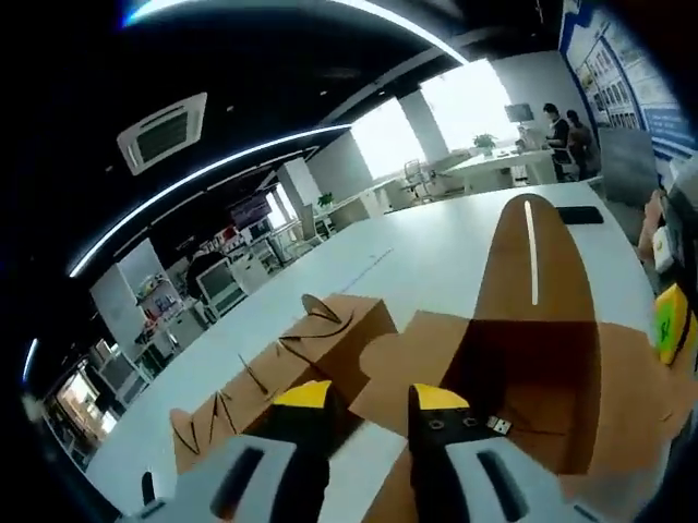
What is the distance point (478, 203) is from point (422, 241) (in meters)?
0.28

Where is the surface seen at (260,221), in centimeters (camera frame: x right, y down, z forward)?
(-145.0, -80.0, 285.1)

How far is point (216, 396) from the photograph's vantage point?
0.19 metres

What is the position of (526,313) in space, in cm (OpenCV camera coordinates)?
(9.8, 2.0, 11.5)

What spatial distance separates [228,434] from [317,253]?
87.7 cm

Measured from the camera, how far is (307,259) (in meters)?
0.97

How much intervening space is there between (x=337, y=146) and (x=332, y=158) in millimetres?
359

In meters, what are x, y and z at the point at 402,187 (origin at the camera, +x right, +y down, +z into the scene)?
(0.717, -1.785, 4.177)

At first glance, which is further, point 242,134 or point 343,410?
point 242,134

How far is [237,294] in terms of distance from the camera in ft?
7.39

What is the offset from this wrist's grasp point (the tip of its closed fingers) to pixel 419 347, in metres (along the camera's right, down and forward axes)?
(0.039, -0.005, 0.026)

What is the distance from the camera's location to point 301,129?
3.68 meters

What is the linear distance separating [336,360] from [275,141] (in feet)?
14.50

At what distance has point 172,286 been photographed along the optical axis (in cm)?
262.1

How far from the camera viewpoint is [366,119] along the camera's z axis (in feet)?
13.29

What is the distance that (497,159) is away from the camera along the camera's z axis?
158.5cm

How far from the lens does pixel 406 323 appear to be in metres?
0.32

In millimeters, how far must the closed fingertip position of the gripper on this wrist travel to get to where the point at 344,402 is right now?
114

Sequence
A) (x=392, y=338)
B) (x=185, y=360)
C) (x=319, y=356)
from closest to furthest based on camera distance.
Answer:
(x=392, y=338) < (x=319, y=356) < (x=185, y=360)

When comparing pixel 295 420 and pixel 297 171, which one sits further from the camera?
pixel 297 171

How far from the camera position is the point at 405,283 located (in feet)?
1.38

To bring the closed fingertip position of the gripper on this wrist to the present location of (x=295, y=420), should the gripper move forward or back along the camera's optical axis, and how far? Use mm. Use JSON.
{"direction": "back", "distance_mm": 51}

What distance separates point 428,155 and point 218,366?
4598mm

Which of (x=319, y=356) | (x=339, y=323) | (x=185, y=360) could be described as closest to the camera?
(x=319, y=356)

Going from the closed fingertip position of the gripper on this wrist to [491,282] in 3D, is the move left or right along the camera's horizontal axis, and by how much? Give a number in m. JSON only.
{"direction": "right", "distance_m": 0.087}

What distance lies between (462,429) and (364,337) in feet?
0.54

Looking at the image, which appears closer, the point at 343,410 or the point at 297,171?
the point at 343,410
